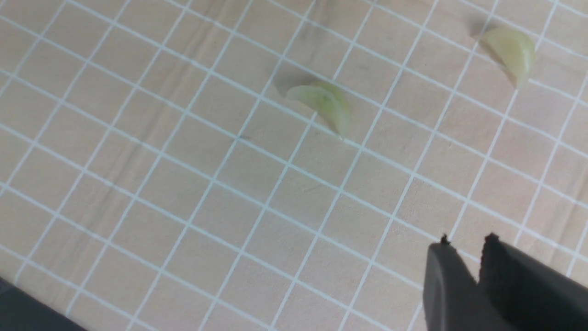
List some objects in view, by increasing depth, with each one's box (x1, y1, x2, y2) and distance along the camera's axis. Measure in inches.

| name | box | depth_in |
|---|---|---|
| green vegetable piece | [286, 81, 351, 139] | 13.1 |
| green vegetable piece | [481, 27, 537, 88] | 14.0 |

